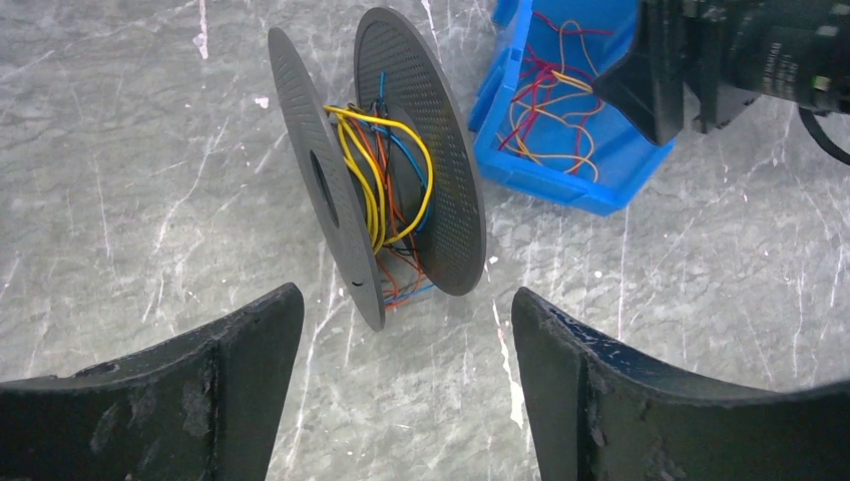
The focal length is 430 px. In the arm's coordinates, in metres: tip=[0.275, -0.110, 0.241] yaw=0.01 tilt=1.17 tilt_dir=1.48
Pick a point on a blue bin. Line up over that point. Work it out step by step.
Blue bin: at (626, 157)
Spot straight below the gripper: (353, 335)
Gap right in the image ≈ 0.233 m
Gap up in the image ≈ 0.160 m
Image right, in the arm's axes = (cos(yaw), sin(yaw)) = (cos(0.01), sin(0.01)) = (1.000, 0.010)
Image up, in the arm's axes = (-sin(yaw), cos(yaw)) = (-0.010, 1.000)
Move = gap right × image right + gap up × image up = 0.233 × (1.000, 0.010) + 0.160 × (-0.010, 1.000) = (0.231, 0.162) m
New position = tip + move = (0.275, -0.110) + (0.231, 0.162) = (0.506, 0.052) m
Distance to move = √(0.231² + 0.162²) = 0.282 m
Lined up already (within 0.02 m)? 0.282 ≥ 0.02, so no
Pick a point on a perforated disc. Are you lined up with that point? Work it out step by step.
Perforated disc: at (391, 49)
Spot straight below the gripper: (353, 335)
Gap right in the image ≈ 0.002 m
Gap up in the image ≈ 0.158 m
Image right, in the arm's axes = (cos(yaw), sin(yaw)) = (cos(0.01), sin(0.01)) = (1.000, 0.010)
Image up, in the arm's axes = (-sin(yaw), cos(yaw)) = (-0.010, 1.000)
Move = gap right × image right + gap up × image up = 0.002 × (1.000, 0.010) + 0.158 × (-0.010, 1.000) = (0.000, 0.158) m
New position = tip + move = (0.275, -0.110) + (0.000, 0.158) = (0.275, 0.048) m
Distance to move = √(0.000² + 0.158²) = 0.158 m
Lined up (within 0.02 m)? 0.158 ≥ 0.02, so no
